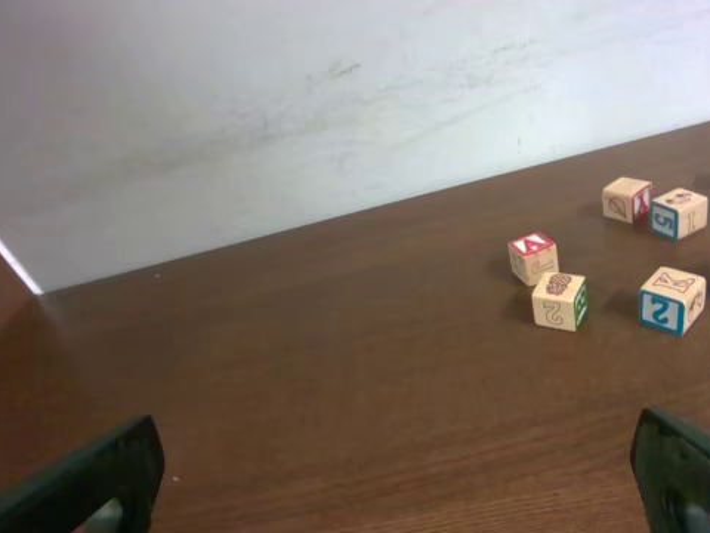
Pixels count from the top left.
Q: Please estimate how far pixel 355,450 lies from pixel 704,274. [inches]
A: 11.4
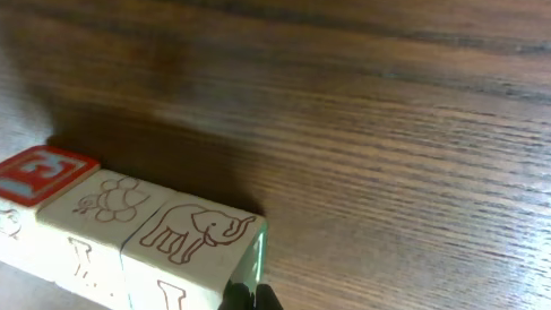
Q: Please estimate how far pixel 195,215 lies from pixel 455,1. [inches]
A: 3.2
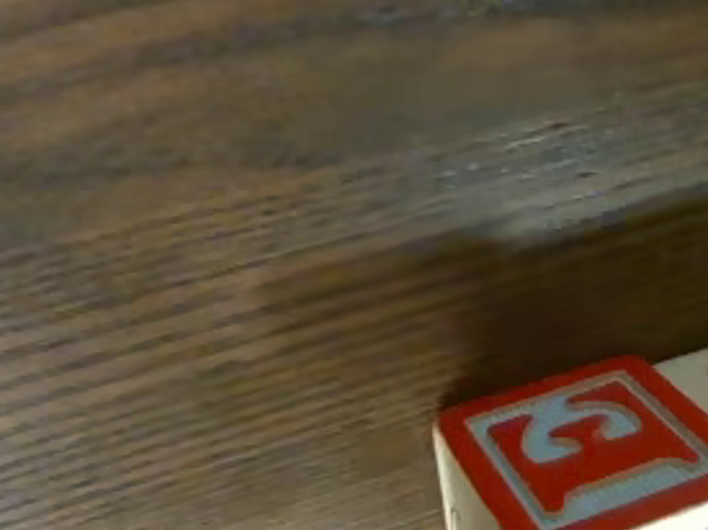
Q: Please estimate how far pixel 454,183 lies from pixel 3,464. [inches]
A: 2.3
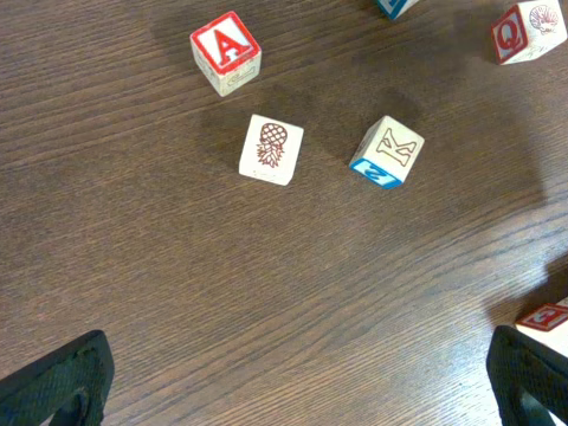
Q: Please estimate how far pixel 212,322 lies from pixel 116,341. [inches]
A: 2.2
